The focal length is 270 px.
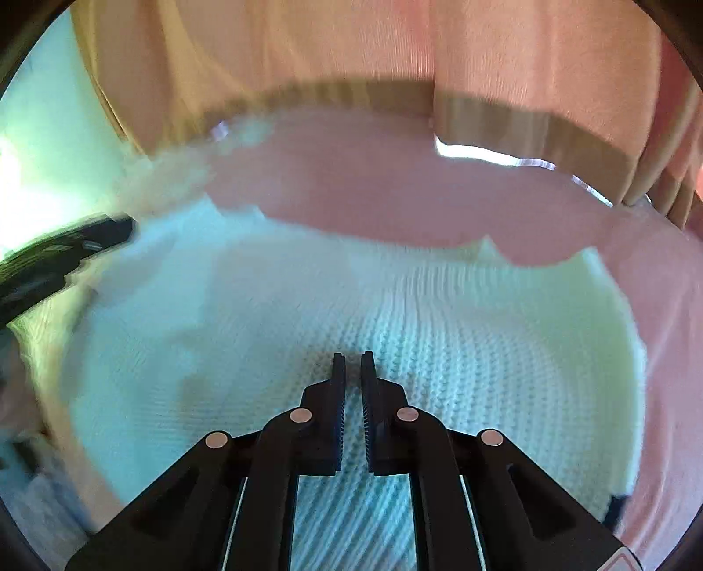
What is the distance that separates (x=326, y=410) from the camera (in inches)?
3.35

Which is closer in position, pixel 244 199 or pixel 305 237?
pixel 305 237

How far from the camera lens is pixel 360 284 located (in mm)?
176

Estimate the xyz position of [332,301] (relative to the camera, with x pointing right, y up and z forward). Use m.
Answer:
(-0.009, -0.004, 0.169)

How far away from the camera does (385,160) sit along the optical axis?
11.00 inches

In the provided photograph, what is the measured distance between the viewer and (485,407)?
0.363 feet

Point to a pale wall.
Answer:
(35, 132)

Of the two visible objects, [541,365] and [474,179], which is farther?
[474,179]

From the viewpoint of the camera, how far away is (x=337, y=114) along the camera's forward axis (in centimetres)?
35.6

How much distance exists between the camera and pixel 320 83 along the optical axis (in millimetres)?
315

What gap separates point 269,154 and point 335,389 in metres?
0.358

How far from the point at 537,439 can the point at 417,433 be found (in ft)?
0.270

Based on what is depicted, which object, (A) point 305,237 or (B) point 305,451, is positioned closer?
(B) point 305,451

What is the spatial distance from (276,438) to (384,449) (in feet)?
0.103

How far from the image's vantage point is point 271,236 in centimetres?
22.5

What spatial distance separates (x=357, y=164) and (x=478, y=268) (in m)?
0.187

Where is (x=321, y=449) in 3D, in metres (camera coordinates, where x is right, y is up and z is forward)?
(-0.007, -0.044, 0.069)

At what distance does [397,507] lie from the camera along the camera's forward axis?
0.087 meters
